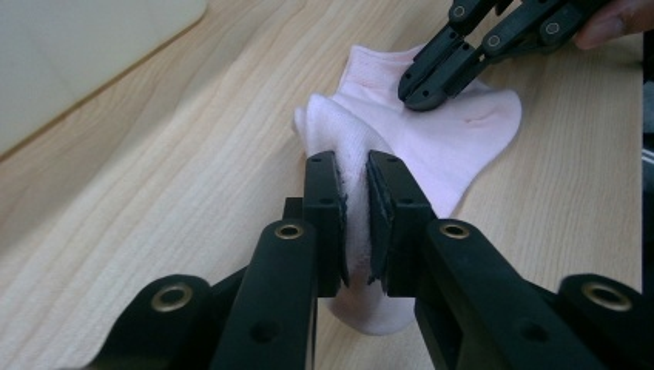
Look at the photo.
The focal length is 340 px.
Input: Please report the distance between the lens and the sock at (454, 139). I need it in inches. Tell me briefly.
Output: Estimated at 6.9 inches.
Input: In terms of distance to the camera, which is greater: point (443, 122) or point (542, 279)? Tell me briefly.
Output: It's point (443, 122).
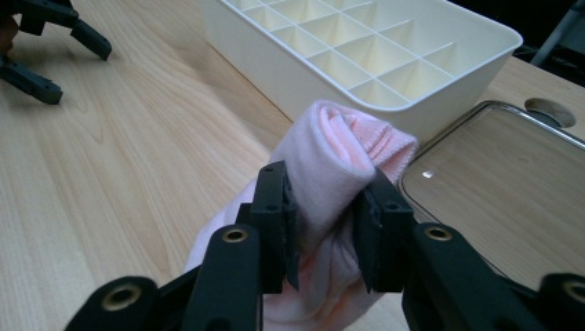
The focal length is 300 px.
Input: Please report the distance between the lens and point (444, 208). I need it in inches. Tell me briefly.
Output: Estimated at 9.2 inches.
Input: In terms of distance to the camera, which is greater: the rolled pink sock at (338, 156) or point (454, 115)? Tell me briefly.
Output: It's point (454, 115).
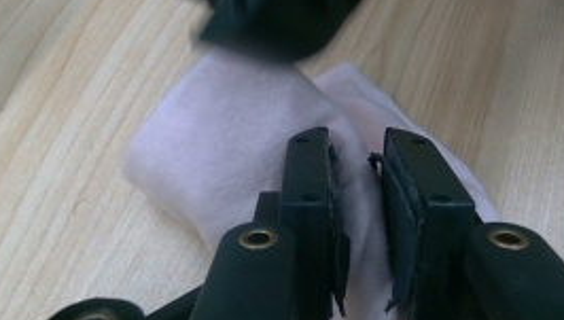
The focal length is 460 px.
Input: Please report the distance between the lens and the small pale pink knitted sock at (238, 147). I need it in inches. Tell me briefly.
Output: Estimated at 3.7 inches.
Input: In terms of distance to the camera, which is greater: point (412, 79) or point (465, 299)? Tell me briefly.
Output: It's point (412, 79).
